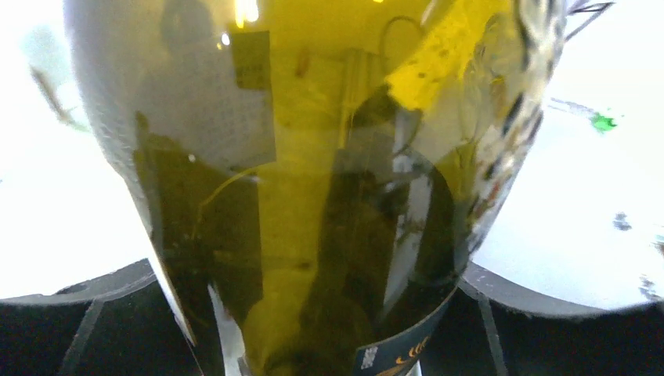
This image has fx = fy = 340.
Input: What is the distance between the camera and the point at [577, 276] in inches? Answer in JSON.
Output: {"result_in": 20.1}
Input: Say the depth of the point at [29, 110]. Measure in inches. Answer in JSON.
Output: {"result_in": 16.6}
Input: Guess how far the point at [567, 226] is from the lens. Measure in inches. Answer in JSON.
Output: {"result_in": 22.0}
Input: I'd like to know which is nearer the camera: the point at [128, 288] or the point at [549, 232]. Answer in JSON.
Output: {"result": "point at [128, 288]"}
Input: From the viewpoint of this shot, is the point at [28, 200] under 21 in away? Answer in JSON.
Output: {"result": true}
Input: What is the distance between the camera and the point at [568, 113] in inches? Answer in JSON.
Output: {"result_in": 29.1}
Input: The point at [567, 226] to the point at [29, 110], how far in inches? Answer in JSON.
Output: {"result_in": 31.7}
